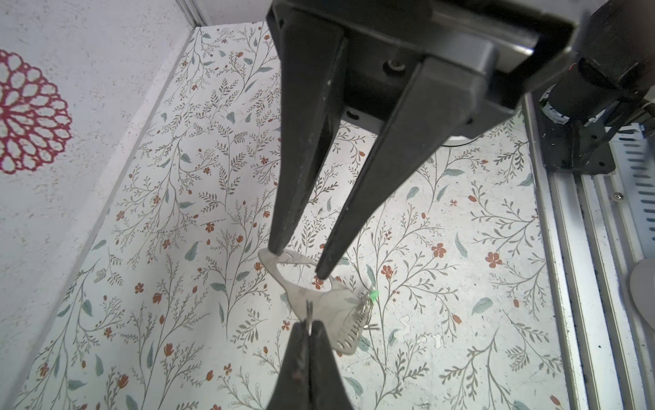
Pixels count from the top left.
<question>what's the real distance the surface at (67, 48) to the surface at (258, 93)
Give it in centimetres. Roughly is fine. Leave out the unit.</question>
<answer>33</answer>
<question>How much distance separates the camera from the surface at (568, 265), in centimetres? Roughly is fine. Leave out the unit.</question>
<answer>28</answer>
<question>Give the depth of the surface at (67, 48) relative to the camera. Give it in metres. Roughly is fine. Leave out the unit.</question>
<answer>0.40</answer>
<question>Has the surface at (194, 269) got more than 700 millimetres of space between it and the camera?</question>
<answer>no</answer>
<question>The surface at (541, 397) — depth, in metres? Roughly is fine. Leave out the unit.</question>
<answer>0.24</answer>
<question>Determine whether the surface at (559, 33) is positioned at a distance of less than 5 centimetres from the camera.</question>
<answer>no</answer>
